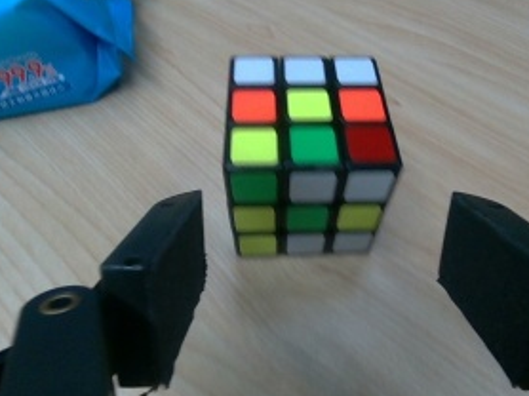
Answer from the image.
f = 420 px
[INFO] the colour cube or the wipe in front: The colour cube.
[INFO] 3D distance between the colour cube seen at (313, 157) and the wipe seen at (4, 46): 156 mm.
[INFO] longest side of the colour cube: 75 mm.
